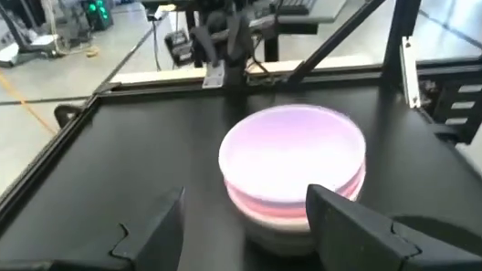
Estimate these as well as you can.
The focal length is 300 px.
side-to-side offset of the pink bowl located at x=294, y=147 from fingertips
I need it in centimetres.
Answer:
8 cm right
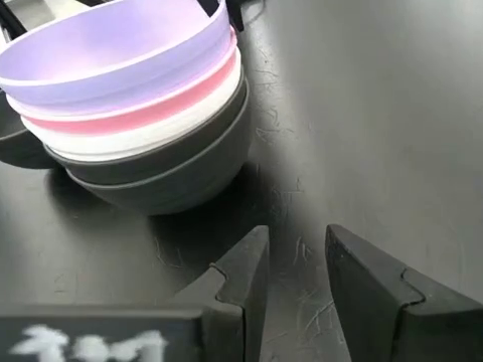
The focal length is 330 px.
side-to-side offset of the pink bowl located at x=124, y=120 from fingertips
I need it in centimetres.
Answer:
8 cm left
